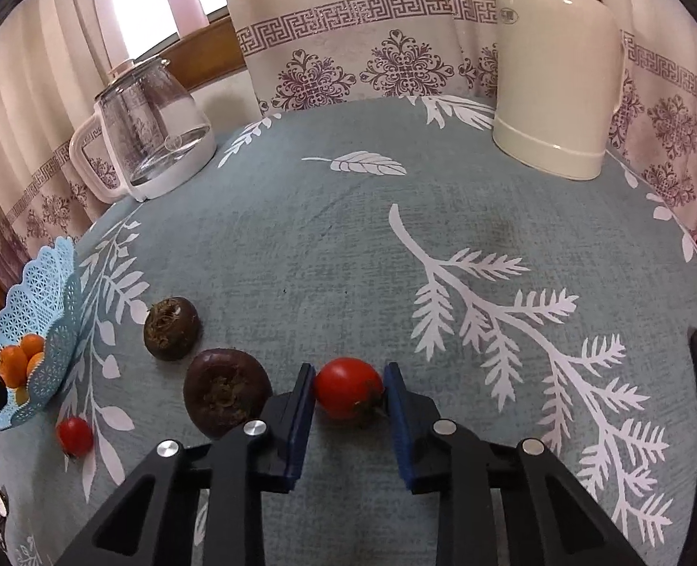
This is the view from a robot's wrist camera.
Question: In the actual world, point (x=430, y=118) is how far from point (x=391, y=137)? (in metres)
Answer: around 0.075 metres

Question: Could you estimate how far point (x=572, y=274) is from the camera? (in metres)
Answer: around 0.138 metres

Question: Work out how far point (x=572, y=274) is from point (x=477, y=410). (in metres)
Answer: around 0.103 metres

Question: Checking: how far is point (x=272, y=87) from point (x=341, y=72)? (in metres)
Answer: around 0.115 metres

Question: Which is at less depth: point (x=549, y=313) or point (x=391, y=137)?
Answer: point (x=549, y=313)

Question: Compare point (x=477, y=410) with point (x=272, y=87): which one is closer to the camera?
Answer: point (x=477, y=410)

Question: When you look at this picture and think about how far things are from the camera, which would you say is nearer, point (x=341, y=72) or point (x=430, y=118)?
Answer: point (x=430, y=118)

